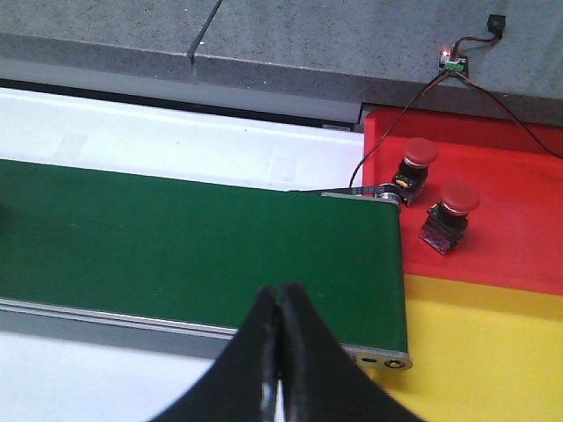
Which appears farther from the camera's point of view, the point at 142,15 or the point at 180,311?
the point at 142,15

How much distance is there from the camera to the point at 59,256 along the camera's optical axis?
14.89 inches

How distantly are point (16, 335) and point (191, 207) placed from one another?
19.8 centimetres

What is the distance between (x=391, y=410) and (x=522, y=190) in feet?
1.813

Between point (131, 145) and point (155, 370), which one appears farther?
point (131, 145)

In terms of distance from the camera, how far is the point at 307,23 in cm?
59.8

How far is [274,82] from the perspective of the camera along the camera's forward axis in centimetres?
55.0

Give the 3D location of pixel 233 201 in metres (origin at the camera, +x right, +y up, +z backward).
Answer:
(-0.044, -0.001, -0.420)

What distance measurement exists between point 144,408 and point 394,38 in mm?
519

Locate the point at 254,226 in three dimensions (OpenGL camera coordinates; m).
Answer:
(-0.022, -0.024, -0.403)

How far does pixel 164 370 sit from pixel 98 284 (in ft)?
0.321

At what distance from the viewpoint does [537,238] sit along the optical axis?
48.8cm

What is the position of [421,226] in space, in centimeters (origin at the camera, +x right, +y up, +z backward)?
(15.6, -2.8, -47.5)

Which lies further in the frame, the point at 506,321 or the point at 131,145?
the point at 131,145

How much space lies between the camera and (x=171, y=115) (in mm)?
609

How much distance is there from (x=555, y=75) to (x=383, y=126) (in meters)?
0.211

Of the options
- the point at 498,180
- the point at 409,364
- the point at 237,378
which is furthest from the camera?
the point at 498,180

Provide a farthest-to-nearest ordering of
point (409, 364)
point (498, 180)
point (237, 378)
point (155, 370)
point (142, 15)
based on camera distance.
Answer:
point (142, 15), point (498, 180), point (155, 370), point (409, 364), point (237, 378)

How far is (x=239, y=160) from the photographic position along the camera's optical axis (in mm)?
557

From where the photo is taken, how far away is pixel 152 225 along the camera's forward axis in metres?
0.400

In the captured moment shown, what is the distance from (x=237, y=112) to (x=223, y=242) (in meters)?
0.277

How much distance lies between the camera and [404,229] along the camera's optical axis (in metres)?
0.491

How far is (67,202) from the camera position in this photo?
0.415 meters
